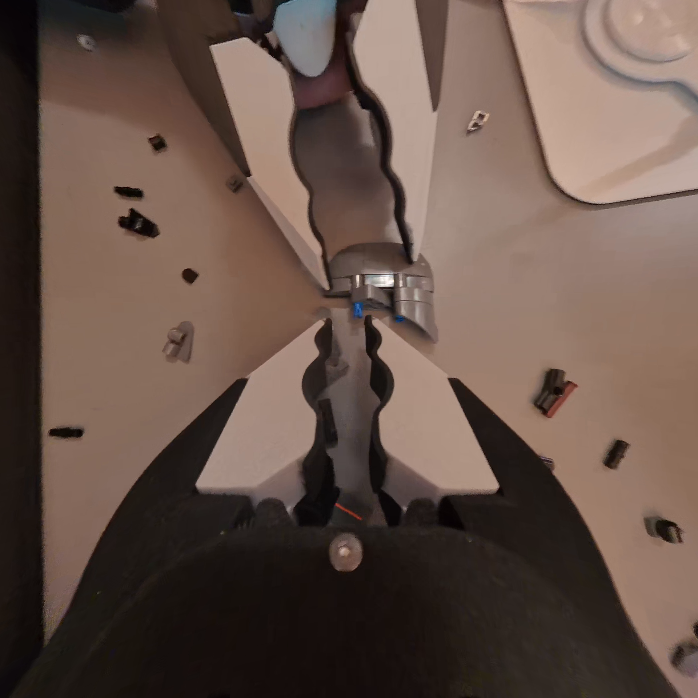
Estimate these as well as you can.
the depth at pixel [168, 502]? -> Maybe 6.0 centimetres.
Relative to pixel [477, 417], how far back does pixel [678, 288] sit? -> About 9.1 centimetres further away.
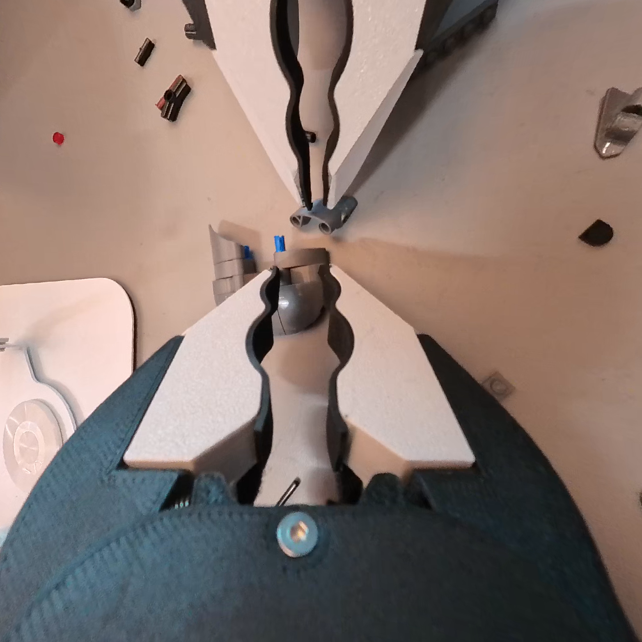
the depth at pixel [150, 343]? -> Maybe 19.8 centimetres.
